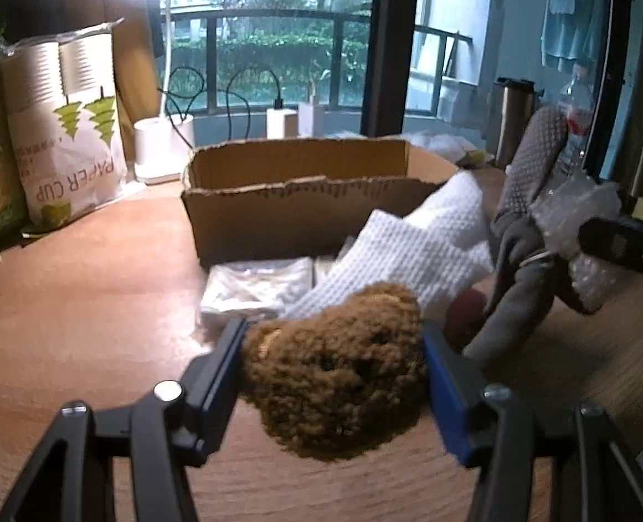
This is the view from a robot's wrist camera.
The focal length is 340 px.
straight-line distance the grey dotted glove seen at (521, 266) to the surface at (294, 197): 17cm
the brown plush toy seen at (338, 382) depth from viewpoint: 9cm
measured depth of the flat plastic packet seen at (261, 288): 21cm
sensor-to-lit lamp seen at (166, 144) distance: 43cm
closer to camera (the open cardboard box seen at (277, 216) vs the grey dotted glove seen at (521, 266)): the grey dotted glove
